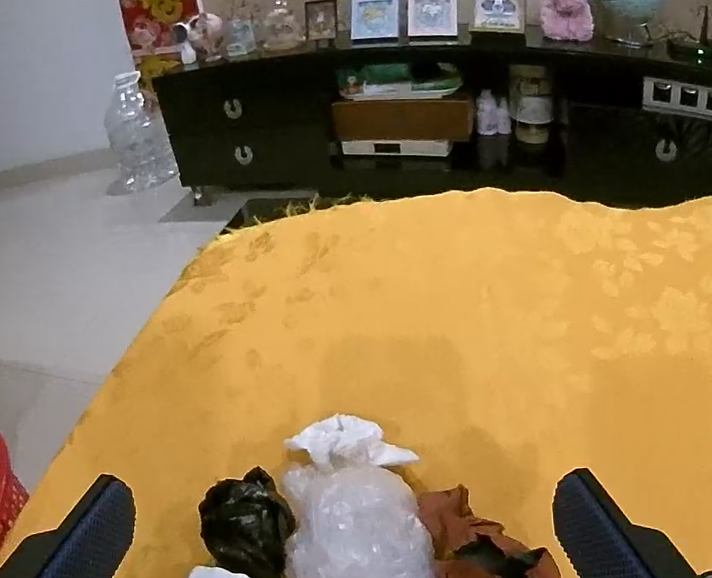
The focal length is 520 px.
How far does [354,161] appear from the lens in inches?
54.55

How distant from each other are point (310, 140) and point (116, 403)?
108.5 cm

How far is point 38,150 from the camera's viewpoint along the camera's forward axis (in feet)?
7.050

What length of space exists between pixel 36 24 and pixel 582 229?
89.68 inches

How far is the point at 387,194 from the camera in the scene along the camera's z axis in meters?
1.390

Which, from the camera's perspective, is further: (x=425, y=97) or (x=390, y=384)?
(x=425, y=97)

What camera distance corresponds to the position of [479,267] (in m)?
0.459

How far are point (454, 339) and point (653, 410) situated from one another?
0.517ft

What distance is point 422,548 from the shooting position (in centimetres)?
19.8

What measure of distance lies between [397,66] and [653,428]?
3.861ft

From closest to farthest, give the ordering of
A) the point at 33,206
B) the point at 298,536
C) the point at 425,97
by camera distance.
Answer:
the point at 298,536, the point at 425,97, the point at 33,206

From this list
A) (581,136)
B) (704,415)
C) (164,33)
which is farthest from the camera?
(164,33)

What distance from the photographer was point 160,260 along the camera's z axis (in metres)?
1.332

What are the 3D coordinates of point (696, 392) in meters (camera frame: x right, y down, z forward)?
(0.243, 0.068, 0.310)

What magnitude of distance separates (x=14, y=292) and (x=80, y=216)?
448 millimetres

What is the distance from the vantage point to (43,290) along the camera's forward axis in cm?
133.0

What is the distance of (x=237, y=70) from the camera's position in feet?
4.123

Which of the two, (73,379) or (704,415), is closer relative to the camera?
(704,415)

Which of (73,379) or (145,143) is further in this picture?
(145,143)

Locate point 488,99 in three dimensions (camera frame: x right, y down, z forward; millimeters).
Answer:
(367, -531, 1358)

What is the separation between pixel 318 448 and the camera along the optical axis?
11.66 inches

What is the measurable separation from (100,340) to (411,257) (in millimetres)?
889

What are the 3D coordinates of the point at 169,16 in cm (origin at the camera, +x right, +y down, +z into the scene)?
(-65.0, -98.3, 159.6)
